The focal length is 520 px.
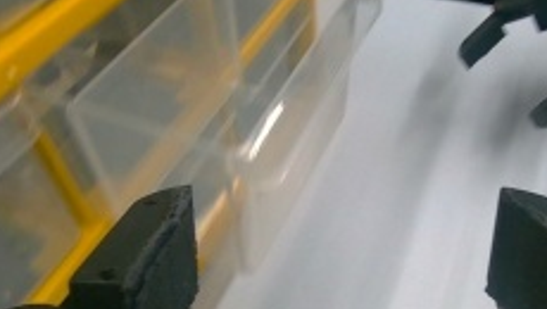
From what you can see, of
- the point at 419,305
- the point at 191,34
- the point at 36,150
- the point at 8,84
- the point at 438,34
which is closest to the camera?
the point at 8,84

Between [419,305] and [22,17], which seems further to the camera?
[419,305]

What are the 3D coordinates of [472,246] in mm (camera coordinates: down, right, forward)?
(66, 143, 361)

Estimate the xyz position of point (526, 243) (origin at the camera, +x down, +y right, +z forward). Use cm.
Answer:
(1.5, 4.4, 8.6)

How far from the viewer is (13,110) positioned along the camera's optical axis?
0.606ft

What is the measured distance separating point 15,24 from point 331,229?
10.05 inches

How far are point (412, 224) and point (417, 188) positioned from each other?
0.114 ft

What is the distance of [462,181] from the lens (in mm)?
401

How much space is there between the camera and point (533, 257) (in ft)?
0.277

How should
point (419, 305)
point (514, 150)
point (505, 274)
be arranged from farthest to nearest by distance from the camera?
point (514, 150)
point (419, 305)
point (505, 274)

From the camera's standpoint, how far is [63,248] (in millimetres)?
233

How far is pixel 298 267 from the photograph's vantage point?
35.9cm

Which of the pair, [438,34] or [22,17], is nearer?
[22,17]

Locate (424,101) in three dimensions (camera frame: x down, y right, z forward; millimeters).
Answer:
(-48, 138, 468)

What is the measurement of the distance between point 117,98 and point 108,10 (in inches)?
1.55

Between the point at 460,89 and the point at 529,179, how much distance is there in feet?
0.379

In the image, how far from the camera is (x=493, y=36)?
39.8 cm

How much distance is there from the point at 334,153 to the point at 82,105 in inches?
10.55

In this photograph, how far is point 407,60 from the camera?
0.509 meters

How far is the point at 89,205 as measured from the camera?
0.776 ft

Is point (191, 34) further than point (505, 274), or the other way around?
point (191, 34)

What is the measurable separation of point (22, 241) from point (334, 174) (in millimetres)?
253

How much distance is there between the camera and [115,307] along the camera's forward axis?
0.224ft
